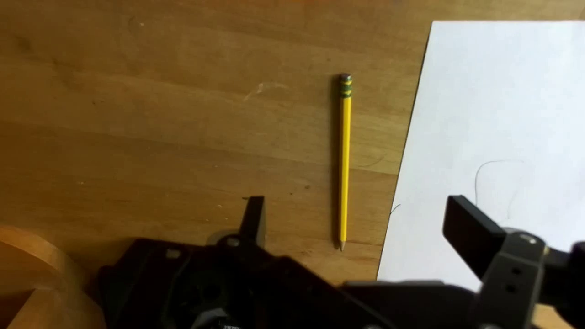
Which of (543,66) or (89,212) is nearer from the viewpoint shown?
(543,66)

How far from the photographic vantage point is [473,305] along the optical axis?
3.05 inches

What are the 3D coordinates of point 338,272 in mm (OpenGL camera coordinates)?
(45, -109, -346)

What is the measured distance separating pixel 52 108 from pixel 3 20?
59 mm

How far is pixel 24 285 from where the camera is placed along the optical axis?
33.8 cm

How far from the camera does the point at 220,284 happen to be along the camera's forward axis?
0.114 meters

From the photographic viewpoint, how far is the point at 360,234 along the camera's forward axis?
31.2 centimetres

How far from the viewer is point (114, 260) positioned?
0.336 meters

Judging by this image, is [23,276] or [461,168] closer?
[461,168]

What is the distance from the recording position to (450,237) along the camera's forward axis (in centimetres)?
15.6

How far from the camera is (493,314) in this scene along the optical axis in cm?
7.4

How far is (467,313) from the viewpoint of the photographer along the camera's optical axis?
8.3 centimetres

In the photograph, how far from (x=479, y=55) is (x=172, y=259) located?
0.214 metres

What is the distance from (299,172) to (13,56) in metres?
0.208

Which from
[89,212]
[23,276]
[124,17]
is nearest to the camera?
[124,17]

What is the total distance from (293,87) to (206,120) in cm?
6.8

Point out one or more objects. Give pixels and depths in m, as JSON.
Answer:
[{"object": "yellow pencil", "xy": [345, 160], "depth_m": 0.257}, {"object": "desk", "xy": [136, 136], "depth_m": 0.252}]

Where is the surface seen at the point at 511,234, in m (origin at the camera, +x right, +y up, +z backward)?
(0.078, -0.025, -0.122)
